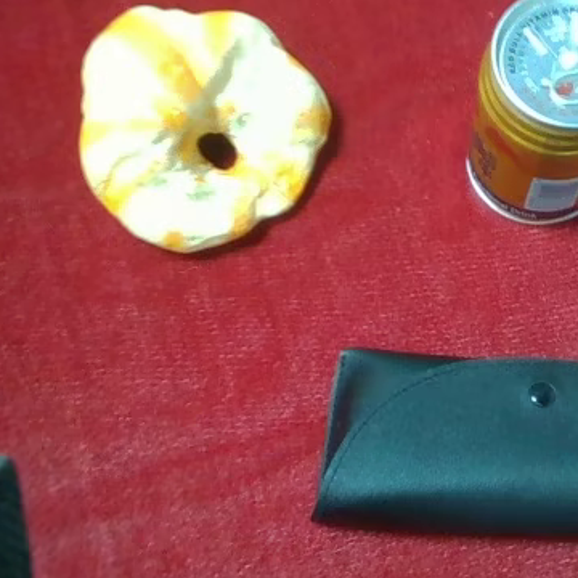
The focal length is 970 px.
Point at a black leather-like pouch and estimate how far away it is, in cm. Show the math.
Position in the image: (443, 445)
Edge pixels: (545, 533), (550, 359)
Size in the image = √((550 − 545)² + (533 − 359)²) = 174 px
Physical size ≈ 6.5 cm
Depth = focal length × physical size ÷ size in the image = 970 × 6.5 ÷ 174 = 36.2 cm
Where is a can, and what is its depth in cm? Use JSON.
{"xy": [565, 71], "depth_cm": 35.7}
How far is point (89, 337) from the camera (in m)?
0.41
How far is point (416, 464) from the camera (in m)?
0.36
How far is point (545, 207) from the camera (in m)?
0.41
